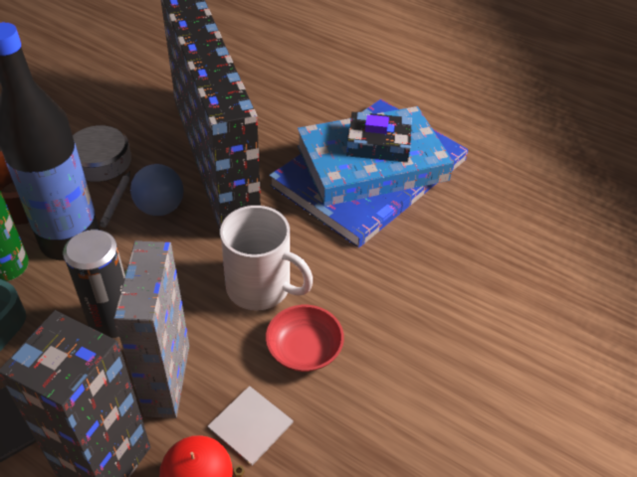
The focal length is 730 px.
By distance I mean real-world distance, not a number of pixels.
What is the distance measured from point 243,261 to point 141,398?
17.8 cm

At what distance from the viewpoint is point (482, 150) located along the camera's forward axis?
1.063m

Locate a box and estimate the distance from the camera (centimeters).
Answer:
(379, 142), 94.6 centimeters

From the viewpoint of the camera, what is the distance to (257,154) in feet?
2.769

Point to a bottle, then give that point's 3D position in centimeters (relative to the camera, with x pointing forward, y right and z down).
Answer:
[41, 154], at (77.2, -29.4, -8.9)

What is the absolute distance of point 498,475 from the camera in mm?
735

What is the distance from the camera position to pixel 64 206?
2.740 feet

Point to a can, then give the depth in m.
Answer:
(103,152), 0.981 m

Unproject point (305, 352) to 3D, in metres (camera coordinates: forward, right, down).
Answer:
(0.819, -0.015, 0.128)

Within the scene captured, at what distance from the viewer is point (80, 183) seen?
84.1cm

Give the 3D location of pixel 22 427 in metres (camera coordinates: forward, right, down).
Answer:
(0.743, -0.303, 0.194)

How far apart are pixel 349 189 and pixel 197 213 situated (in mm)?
204

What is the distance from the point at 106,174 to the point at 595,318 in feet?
2.147

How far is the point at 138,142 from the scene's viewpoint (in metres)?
1.049

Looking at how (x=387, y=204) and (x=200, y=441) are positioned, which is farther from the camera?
(x=387, y=204)

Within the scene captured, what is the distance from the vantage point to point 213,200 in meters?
0.926

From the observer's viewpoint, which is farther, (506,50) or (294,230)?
(506,50)

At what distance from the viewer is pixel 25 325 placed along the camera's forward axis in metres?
0.835

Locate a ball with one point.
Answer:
[156,190]

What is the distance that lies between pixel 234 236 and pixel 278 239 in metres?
0.052

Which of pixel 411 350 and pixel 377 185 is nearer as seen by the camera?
pixel 411 350
